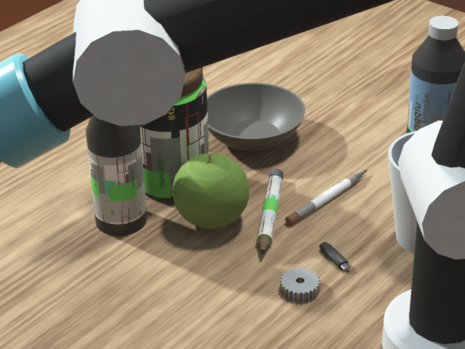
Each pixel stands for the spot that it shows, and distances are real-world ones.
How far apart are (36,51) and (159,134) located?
0.380m

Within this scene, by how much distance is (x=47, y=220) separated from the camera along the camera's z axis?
1221mm

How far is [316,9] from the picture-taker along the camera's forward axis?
0.823 meters

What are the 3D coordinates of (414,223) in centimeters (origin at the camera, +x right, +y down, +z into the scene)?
(17.3, 4.7, 113.9)

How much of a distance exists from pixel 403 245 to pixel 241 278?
0.164 m

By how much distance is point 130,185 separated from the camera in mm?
1167

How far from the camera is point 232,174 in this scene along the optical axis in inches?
46.06

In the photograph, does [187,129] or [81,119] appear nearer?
[81,119]

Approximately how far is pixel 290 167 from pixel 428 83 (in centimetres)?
17.1

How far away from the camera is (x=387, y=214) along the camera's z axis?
1218 mm

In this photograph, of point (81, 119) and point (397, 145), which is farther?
point (397, 145)

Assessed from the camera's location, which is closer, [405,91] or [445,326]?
[445,326]

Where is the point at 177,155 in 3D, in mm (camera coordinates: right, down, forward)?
(-56, -19, 1210)

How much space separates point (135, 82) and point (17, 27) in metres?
0.773

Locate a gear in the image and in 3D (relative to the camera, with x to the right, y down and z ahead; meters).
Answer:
(300, 284), at (0.063, 0.103, 1.115)

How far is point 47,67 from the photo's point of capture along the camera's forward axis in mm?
846

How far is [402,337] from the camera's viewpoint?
3.341ft

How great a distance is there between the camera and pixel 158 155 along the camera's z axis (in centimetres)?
121.0

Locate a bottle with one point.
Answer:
(116, 177)
